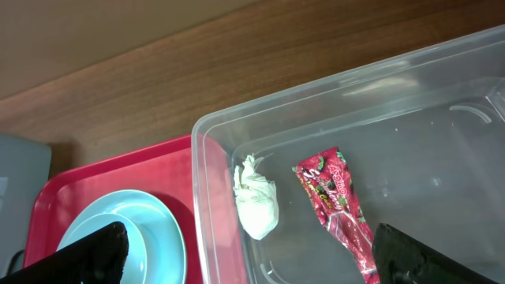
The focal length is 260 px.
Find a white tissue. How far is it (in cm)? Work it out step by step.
Position in the image: (258, 206)
Endpoints: (248, 154), (262, 238)
Apparent size = √((262 − 248)² + (238 − 154)²) = 85 px
Real size ≈ 9.1 cm
Distance from the camera = focal length × real size / apparent size = 260 × 9.1 / 85 = 27.8 cm
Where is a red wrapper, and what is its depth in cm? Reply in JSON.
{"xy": [339, 209], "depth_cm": 26.2}
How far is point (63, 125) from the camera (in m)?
0.437
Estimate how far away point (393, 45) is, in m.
0.337
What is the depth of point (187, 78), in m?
0.405
